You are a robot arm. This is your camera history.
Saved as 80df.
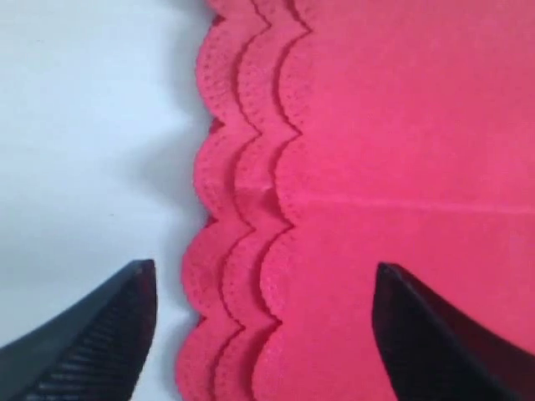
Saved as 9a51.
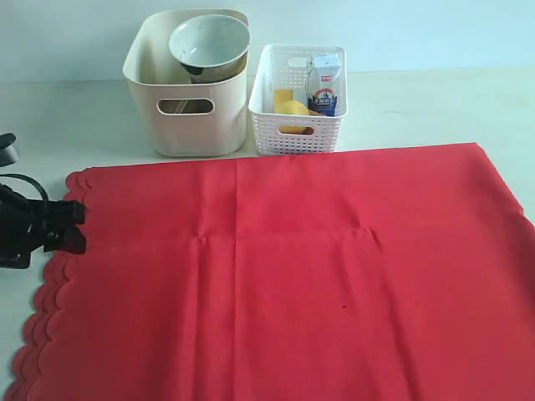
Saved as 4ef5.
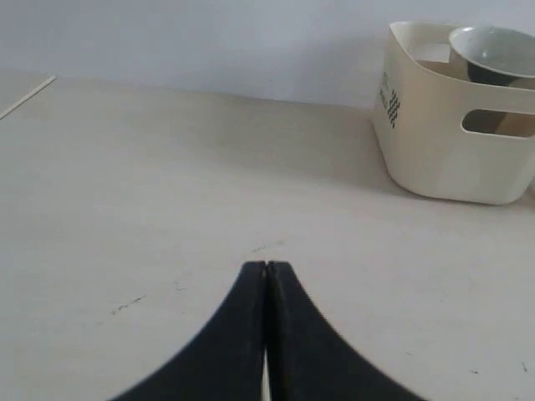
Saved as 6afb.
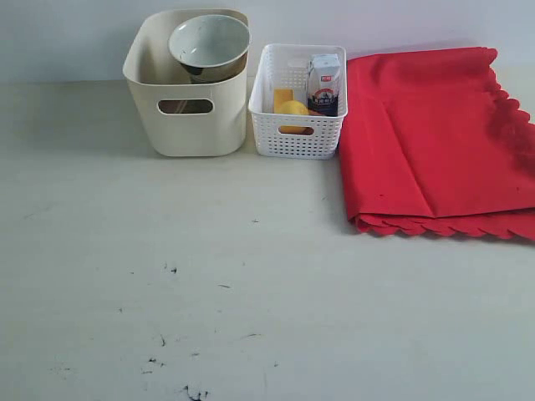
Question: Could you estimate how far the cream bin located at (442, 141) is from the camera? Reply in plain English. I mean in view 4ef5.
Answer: Relative to the camera, the cream bin located at (442, 141) sits at a depth of 16.8in.

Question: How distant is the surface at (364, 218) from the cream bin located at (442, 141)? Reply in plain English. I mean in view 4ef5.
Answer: A string stretched from the cream bin located at (442, 141) to the surface at (364, 218) would measure 4.4in.

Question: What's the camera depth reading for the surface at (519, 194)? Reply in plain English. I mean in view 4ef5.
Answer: Measured from the camera, the surface at (519, 194) is 18.5in away.

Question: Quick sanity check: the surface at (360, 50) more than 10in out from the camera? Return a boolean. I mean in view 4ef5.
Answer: True

